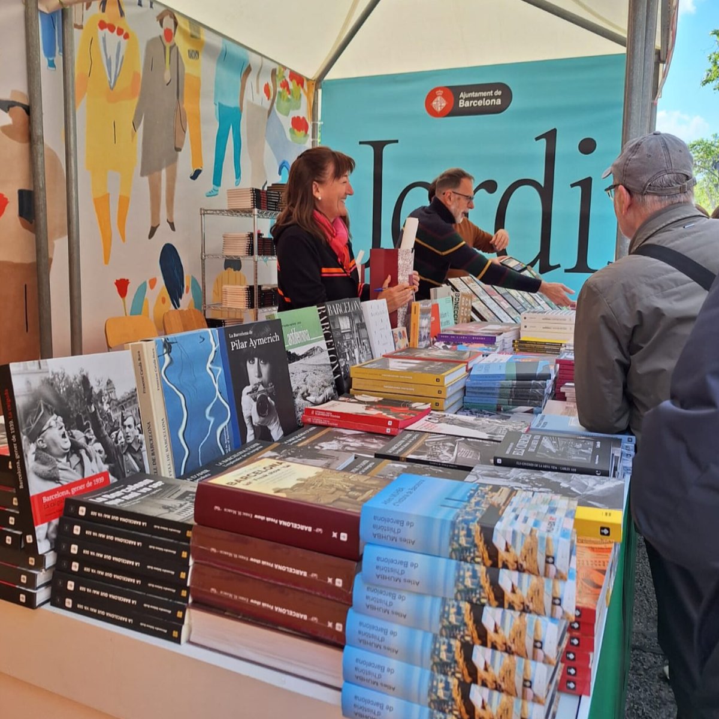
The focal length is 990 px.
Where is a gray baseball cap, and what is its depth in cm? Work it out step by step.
Pixel: (653, 164)
Edge pixels: (607, 168), (693, 160)
Size in the image = √((693 - 607)² + (168 - 160)²) = 86 px
Real size ≈ 21.6 cm
Depth = focal length × real size / size in the image = 990 × 21.6 / 86 = 248.7 cm
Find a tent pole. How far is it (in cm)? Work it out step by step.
Pixel: (73, 188)
Edge pixels: (68, 10), (76, 352)
Size in the image = √((76 - 68)² + (352 - 10)²) = 342 px
Real size ≈ 145.3 cm
Depth = focal length × real size / size in the image = 990 × 145.3 / 342 = 420.6 cm
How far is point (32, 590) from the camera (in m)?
1.957
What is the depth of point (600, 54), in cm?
541.3
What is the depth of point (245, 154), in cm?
557.2
